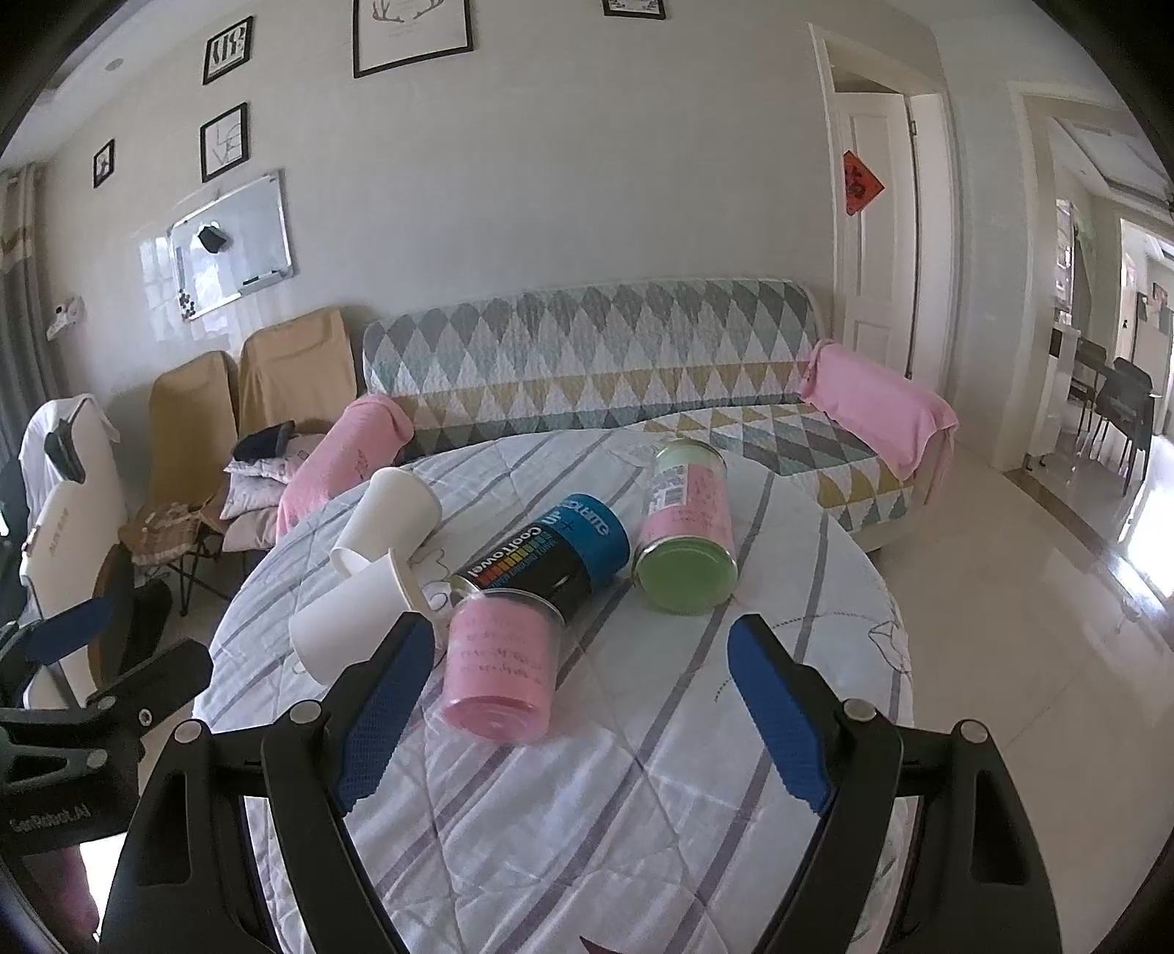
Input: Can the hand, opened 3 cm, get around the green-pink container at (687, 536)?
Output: No
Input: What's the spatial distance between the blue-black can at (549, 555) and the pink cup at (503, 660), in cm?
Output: 7.8 cm
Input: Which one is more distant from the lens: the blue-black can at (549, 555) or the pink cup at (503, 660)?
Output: The blue-black can
